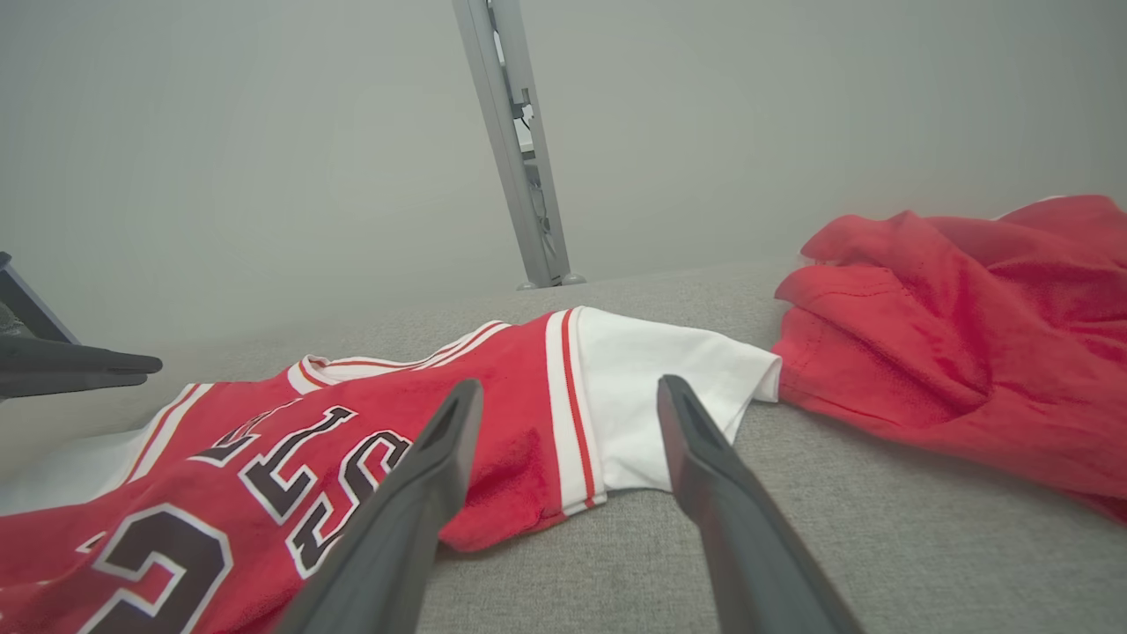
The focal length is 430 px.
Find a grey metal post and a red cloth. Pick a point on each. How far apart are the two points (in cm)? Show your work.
Grey metal post: at (515, 149), depth: about 57.1 cm
Red cloth: at (968, 352), depth: about 18.2 cm
Difference in the image plane: about 33.4 cm
Depth difference = 57.1 - 18.2 = 38.9 cm
Straight-line distance = sqrt(difference in the image plane^2 + depth difference^2) = sqrt(33.4^2 + 38.9^2) = 51.3 cm
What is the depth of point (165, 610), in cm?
14.5
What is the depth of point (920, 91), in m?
0.462
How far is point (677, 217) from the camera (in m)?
0.583
